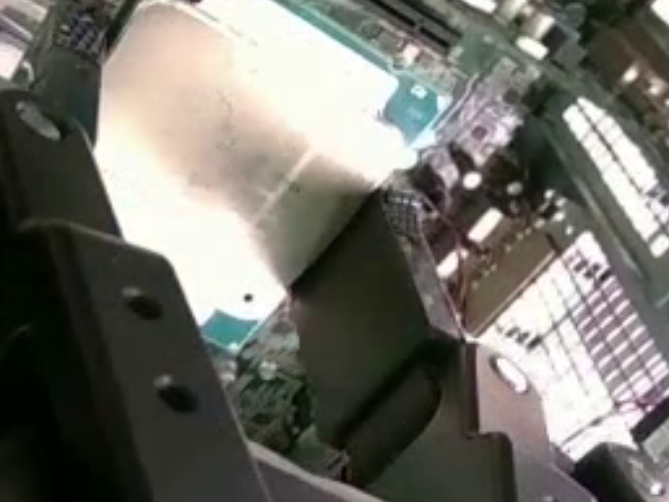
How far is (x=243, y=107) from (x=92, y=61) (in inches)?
0.90

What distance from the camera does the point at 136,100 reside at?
14.3 cm

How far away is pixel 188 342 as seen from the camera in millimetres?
89

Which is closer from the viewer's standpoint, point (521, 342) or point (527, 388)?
point (527, 388)

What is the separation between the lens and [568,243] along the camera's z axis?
35.8cm

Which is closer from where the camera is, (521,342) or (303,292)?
(303,292)

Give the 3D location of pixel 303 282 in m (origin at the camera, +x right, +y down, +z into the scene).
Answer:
(-0.005, 0.005, 0.164)

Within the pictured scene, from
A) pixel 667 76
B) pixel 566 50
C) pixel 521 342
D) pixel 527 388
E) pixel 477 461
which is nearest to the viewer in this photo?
pixel 477 461

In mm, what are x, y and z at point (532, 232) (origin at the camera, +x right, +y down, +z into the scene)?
(66, -5, 372)

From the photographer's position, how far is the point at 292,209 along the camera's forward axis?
157mm

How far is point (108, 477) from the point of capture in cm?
7.2

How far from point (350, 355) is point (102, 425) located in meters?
0.08

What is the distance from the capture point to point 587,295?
1.422ft

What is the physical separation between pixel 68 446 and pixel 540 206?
1.013 ft

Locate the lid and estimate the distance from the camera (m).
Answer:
[245,144], 0.150 m

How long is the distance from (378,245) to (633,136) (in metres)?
0.18

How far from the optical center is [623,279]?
1.072 ft

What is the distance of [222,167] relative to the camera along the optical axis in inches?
5.96
